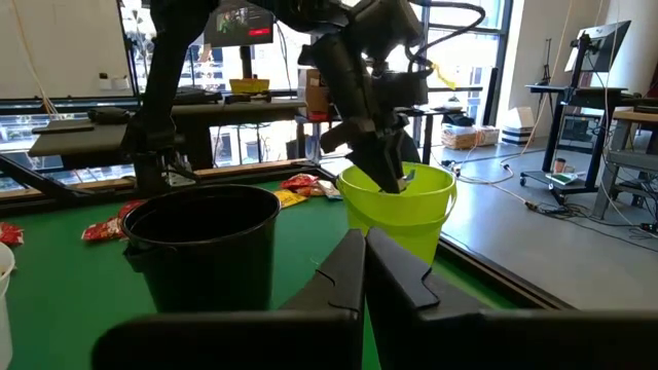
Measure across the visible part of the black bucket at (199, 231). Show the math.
Real size ≈ 12.4 cm
Edge pixels: (125, 251), (272, 246)
Size in pixels = √((272 - 125)² + (251 - 246)²) = 147 px
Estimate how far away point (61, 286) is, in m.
0.384
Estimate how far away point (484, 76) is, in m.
4.505
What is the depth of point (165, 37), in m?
0.524
